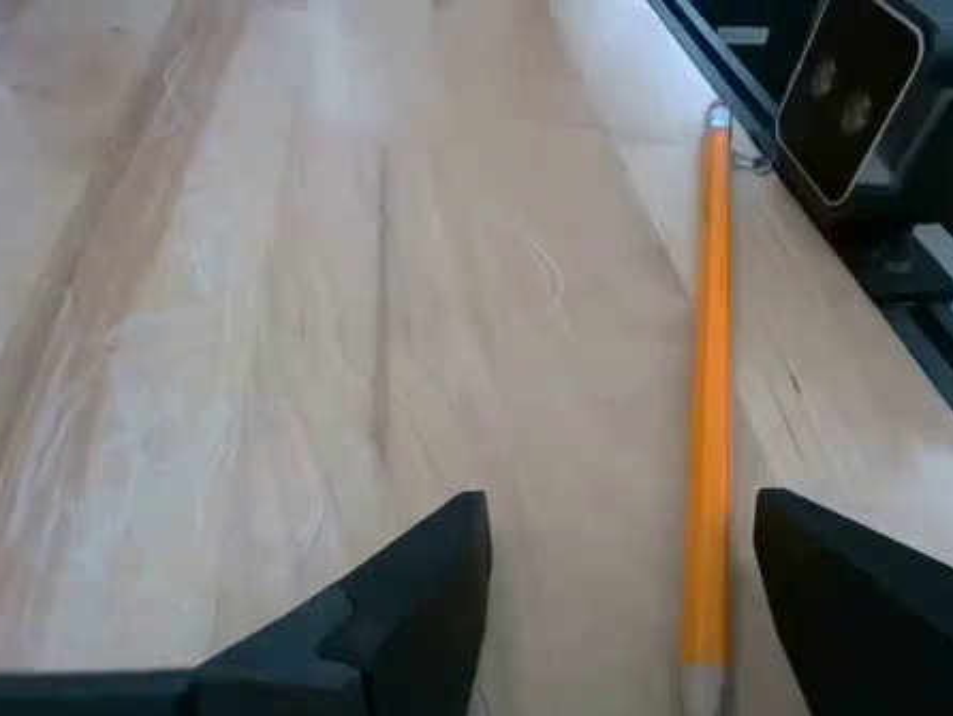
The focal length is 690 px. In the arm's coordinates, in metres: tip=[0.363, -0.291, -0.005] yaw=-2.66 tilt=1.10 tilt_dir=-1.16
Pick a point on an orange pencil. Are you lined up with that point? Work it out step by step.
Orange pencil: at (710, 385)
Spot straight below the gripper: (613, 520)
Error right in the picture ≈ 0.018 m
Error up in the picture ≈ 0.027 m
Picture right, in the arm's axes = (cos(yaw), sin(yaw)) = (cos(-2.66), sin(-2.66)) = (-0.886, -0.463)
Picture up, in the arm's axes = (-sin(yaw), cos(yaw)) = (0.463, -0.886)
Move = error right * picture right + error up * picture up = 0.018 * (-0.886, -0.463) + 0.027 * (0.463, -0.886) = (-0.003, -0.032) m
Goal = tip + move = (0.363, -0.291) + (-0.003, -0.032) = (0.360, -0.323) m
Length of the move = sqrt((-0.003)^2 + (-0.032)^2) = 0.032 m
Lined up (within 0.02 m)? 0.032 >= 0.02, so no
